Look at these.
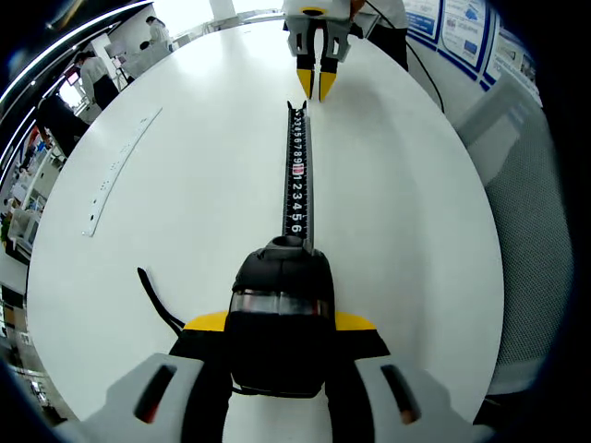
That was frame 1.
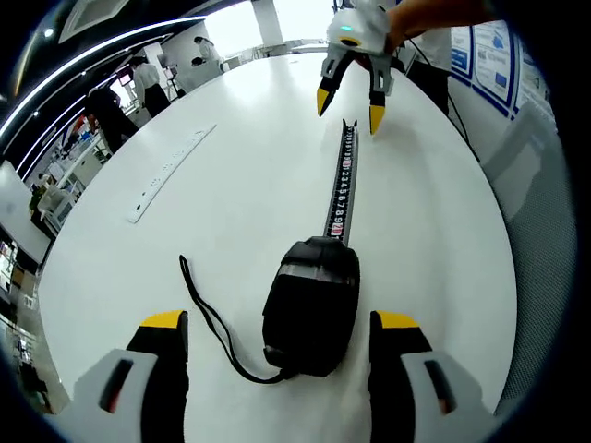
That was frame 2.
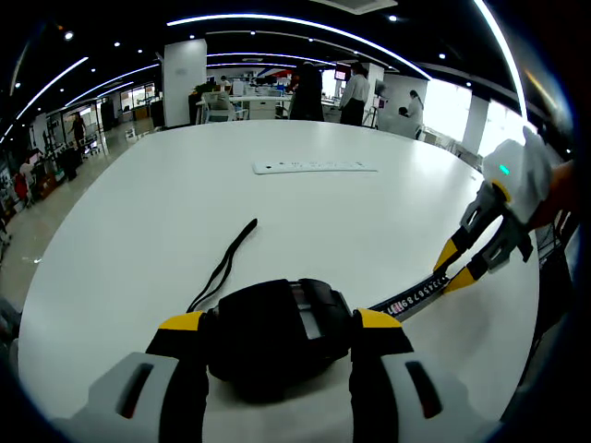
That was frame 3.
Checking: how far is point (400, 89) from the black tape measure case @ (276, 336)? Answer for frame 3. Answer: Approx. 7.323 meters
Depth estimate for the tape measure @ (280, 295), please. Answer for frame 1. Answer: Approx. 0.068 meters
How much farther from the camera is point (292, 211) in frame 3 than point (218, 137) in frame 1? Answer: 0.044 meters
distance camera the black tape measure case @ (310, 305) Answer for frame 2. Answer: Approx. 0.082 meters
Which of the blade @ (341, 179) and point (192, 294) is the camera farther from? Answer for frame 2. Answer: The blade @ (341, 179)
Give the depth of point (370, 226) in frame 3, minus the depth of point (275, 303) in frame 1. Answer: 0.192 meters
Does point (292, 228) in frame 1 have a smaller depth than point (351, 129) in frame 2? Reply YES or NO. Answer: YES
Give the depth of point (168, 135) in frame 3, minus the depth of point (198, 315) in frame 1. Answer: 0.477 meters
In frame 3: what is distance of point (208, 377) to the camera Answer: Approx. 0.104 meters
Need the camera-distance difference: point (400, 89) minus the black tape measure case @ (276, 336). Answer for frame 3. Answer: Approx. 4.378 meters
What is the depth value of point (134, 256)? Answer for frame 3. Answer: Approx. 0.179 meters
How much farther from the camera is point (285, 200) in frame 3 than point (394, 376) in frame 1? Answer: 0.243 meters
